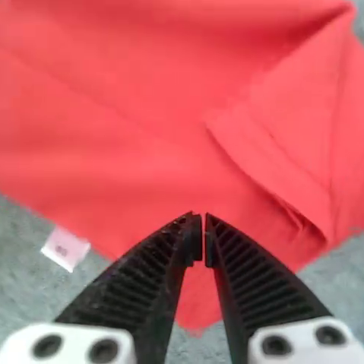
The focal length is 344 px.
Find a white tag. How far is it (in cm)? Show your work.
Pixel: (63, 248)
Edge pixels: (47, 236), (82, 260)
Apparent size = √((82 - 47)² + (260 - 236)²) = 42 px
Physical size ≈ 2.2 cm
Depth = focal length · physical size / apparent size = 344 · 2.2 / 42 = 18.0 cm
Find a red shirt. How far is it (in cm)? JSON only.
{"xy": [173, 113], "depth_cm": 15.9}
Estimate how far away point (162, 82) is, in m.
0.16
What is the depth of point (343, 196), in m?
0.17
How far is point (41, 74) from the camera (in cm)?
15.7
